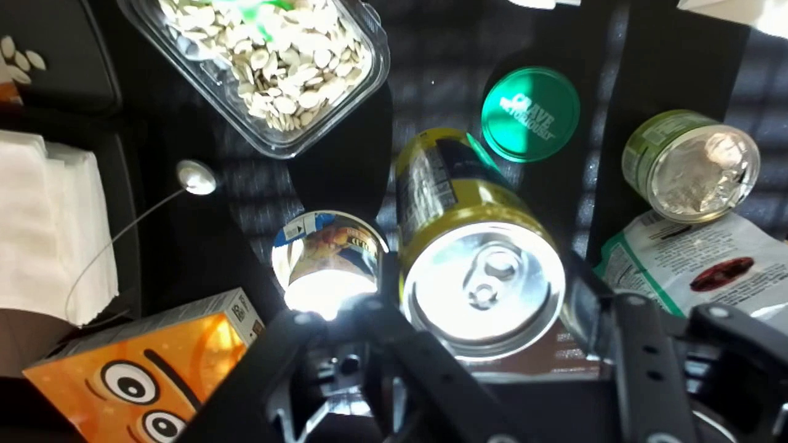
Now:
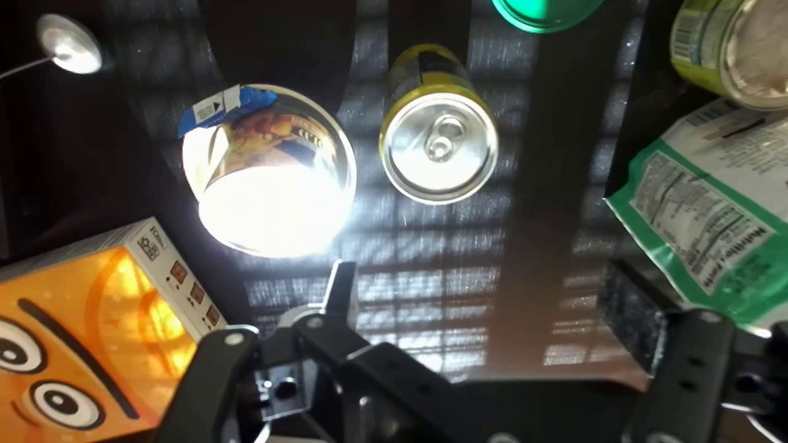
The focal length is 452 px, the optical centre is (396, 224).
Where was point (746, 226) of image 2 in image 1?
hidden
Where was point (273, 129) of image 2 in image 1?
[335, 240]
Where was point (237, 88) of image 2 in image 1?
[313, 217]
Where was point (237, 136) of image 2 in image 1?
[311, 245]
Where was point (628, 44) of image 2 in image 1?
[590, 167]
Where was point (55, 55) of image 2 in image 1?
[187, 186]
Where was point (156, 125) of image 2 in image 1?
[247, 225]
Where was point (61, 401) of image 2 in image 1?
[165, 426]
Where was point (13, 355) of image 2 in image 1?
[135, 391]
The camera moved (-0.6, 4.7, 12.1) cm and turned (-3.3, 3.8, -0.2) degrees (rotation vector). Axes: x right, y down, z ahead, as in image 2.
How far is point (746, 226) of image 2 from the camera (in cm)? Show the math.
Same point in image 1: hidden, so can't triangulate
Depth by eye ~ 24.1 cm
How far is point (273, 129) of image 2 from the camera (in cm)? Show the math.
Same point in image 1: (335, 240)
Lens distortion: small
With the camera's turn undone = (335, 240) rotated by (3.3, -3.8, 0.2) degrees = (304, 214)
Disparity in y = 214 - 129 = 85 px
Pixels from centre = 214 - 224 = -10 px
Depth = (focal length * move down - pixels from centre * move ahead) / disparity = (452 * 4.7 - (-10) * 12.1) / 85 = (2124.4 - (-121)) / 85 = 2245.4 / 85 = 26.4 cm
